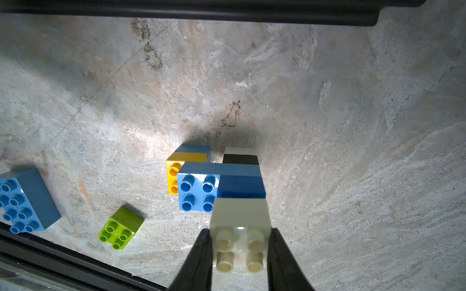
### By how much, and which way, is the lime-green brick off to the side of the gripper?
left: 13.8 cm

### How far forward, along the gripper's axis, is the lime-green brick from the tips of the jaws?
about 6.5 cm

